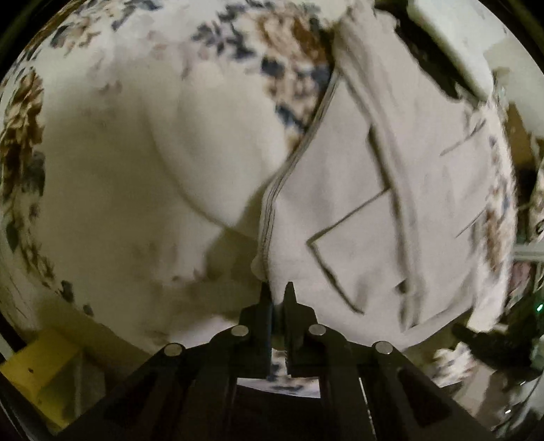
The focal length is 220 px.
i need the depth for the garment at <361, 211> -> ~0.152 m
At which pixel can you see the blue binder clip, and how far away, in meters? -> not found
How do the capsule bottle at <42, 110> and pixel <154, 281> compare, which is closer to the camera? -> not in this picture
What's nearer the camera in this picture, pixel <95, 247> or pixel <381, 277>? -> pixel <95, 247>
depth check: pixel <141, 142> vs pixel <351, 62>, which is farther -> pixel <351, 62>
